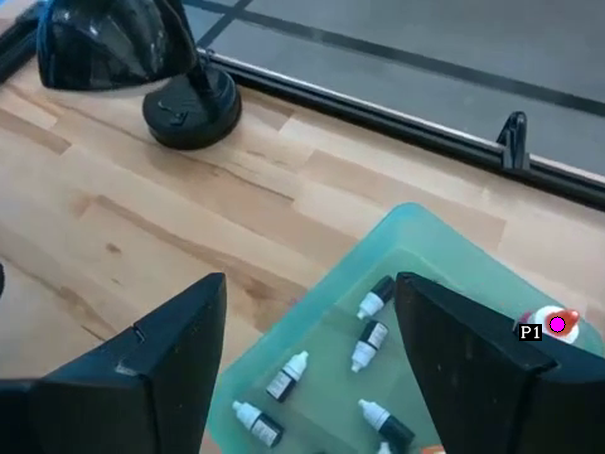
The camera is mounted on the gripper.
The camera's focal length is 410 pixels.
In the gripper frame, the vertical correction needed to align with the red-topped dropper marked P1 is 101 millimetres down.
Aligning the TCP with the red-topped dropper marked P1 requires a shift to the right.
